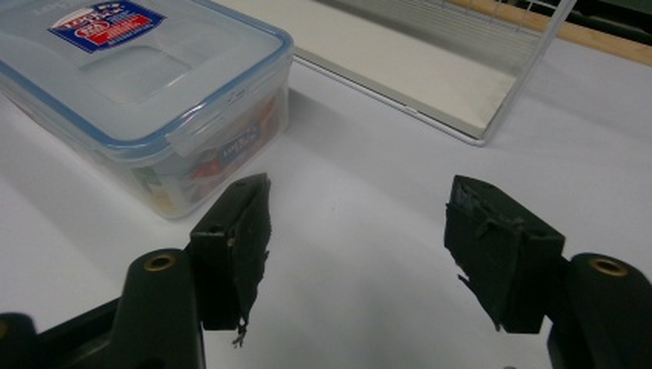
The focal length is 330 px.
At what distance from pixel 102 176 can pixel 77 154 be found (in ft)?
0.098

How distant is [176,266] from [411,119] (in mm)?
224

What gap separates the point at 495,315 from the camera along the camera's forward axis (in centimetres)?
7.7

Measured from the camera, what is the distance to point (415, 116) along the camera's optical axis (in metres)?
0.256

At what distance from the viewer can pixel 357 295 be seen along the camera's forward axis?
0.177m

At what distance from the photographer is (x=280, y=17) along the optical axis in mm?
323

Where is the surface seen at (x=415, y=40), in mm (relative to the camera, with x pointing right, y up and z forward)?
(82, 131, 300)

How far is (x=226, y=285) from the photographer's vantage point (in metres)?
0.073

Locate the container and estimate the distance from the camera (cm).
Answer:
[139,85], 16.7 cm

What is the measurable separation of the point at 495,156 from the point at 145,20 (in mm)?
246

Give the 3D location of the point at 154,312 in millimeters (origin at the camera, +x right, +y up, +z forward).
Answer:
(-28, -21, 55)

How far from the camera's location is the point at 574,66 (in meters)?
0.304

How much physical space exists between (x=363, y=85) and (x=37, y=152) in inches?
9.53

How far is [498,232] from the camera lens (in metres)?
0.075

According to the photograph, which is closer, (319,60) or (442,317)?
(442,317)

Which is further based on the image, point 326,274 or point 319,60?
point 319,60

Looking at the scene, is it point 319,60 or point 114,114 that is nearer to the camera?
point 114,114

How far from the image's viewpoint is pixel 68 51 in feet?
0.588
